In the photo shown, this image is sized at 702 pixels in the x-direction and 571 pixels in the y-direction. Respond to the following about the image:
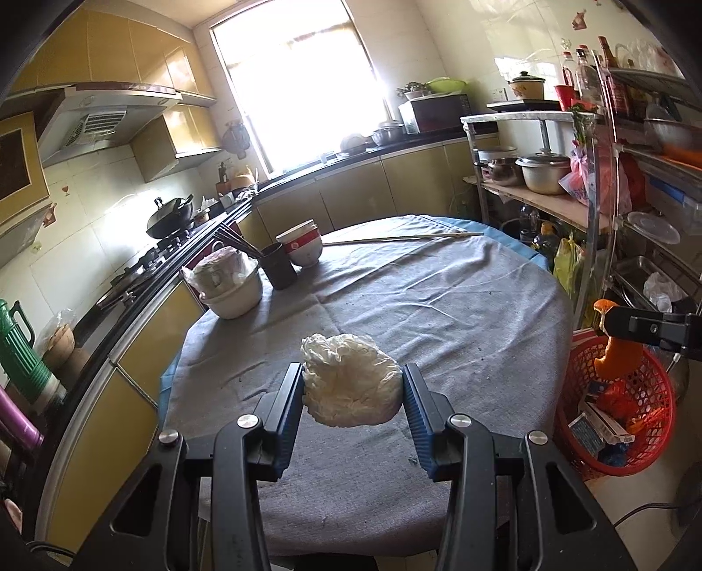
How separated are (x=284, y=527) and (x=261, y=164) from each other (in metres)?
2.35

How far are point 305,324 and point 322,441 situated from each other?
261 millimetres

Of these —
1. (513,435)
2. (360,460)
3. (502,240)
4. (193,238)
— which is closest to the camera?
(513,435)

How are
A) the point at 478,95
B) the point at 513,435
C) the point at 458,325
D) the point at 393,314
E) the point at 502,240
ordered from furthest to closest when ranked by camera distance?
1. the point at 478,95
2. the point at 502,240
3. the point at 393,314
4. the point at 458,325
5. the point at 513,435

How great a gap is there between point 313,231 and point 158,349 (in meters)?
0.56

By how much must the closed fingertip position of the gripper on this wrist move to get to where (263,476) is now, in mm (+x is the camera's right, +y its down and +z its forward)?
(-26, 18, -66)

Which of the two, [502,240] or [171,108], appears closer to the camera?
[502,240]

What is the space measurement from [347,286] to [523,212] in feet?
3.04

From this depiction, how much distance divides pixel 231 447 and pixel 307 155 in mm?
2377

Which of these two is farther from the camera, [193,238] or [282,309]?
[193,238]

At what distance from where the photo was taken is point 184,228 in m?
1.17

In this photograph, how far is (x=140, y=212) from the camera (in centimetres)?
120.7

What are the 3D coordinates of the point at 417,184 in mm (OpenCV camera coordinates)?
(433, -746, 1578)

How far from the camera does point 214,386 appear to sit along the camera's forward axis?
1.487 feet

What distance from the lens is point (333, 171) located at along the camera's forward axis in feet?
5.11

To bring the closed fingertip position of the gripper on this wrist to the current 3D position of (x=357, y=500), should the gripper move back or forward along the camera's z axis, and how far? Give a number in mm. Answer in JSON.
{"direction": "forward", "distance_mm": 98}

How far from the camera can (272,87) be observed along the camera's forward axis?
164.9cm

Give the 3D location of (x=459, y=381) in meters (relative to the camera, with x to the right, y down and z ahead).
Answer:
(0.138, 0.101, 0.310)

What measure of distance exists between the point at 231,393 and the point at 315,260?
1.401 feet

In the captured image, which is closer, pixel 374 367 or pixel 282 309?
pixel 374 367

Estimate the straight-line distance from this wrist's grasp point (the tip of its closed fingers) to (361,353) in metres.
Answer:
0.02

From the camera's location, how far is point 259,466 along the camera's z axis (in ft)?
0.21

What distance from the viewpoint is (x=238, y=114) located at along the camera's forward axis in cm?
169.5

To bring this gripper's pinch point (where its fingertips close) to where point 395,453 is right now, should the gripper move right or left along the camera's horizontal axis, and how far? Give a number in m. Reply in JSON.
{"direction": "right", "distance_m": 0.050}

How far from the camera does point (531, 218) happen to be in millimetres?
943

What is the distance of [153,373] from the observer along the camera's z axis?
580mm

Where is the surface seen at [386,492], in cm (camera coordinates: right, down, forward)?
(3.8, 19.9, 22.7)
